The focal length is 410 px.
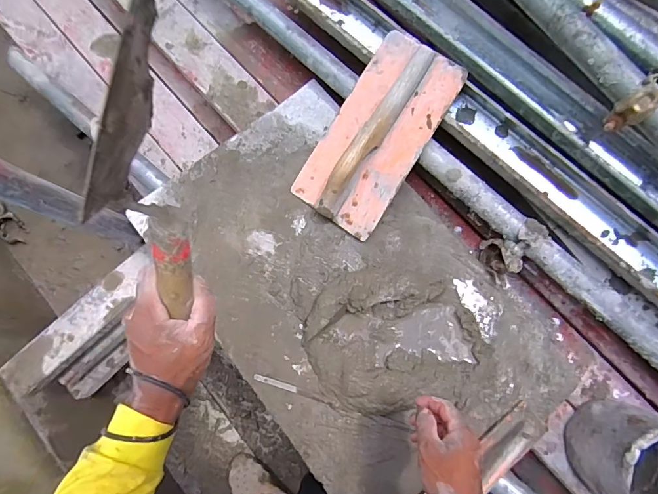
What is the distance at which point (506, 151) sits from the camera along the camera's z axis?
725mm

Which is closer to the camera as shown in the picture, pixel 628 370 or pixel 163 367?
pixel 163 367

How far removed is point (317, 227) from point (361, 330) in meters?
0.205

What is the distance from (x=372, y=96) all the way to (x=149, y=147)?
54.0 centimetres

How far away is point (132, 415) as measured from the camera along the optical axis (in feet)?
1.271

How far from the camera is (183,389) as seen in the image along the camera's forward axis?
39.0 cm

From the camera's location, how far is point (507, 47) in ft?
2.311

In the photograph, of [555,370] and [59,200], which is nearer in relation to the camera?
[59,200]

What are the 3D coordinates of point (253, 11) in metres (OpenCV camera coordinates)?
(-0.147, -0.459, 0.794)

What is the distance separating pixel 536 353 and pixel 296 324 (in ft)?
1.383

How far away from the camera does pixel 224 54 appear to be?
879 mm

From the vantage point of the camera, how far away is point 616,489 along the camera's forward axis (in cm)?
56.2

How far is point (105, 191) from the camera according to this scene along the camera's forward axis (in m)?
0.268

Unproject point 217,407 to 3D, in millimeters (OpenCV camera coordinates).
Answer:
(-339, 487, 1253)

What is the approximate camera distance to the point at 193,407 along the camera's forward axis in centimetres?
124.7

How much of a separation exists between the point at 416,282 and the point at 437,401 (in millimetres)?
218

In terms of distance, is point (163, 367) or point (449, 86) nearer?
point (163, 367)

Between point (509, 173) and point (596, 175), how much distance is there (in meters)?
0.138

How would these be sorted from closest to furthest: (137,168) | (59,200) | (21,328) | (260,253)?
(59,200), (260,253), (137,168), (21,328)

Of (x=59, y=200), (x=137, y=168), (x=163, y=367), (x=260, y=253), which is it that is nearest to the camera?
(x=163, y=367)

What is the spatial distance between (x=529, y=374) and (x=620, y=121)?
0.425 meters

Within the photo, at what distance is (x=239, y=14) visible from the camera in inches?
35.35

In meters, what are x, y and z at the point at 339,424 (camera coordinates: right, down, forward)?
(0.017, 0.292, 0.681)
